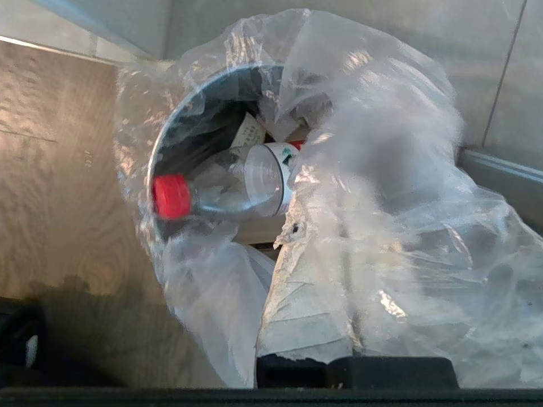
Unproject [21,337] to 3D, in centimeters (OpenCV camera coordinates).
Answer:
(-35.9, 19.3, 55.4)

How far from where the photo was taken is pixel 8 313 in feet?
1.800

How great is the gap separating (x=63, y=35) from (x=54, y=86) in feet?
0.246

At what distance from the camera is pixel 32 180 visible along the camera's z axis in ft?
1.960

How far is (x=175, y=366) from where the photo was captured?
65.1 cm

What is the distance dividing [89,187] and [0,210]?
0.474 ft

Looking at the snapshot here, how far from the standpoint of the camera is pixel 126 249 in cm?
61.5

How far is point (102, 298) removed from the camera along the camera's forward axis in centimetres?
63.2

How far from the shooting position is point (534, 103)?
1.898ft

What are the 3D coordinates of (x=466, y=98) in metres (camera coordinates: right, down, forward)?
(0.325, -0.176, 0.578)

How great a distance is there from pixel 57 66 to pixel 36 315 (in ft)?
1.252

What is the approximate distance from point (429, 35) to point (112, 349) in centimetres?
74.1

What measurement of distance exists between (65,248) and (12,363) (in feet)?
0.567

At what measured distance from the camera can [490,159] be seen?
489mm

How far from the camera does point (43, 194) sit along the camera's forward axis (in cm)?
60.2

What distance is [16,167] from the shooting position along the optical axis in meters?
0.594

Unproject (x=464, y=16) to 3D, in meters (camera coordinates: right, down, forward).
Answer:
(0.309, -0.300, 0.556)

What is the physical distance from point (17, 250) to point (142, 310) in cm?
21.7
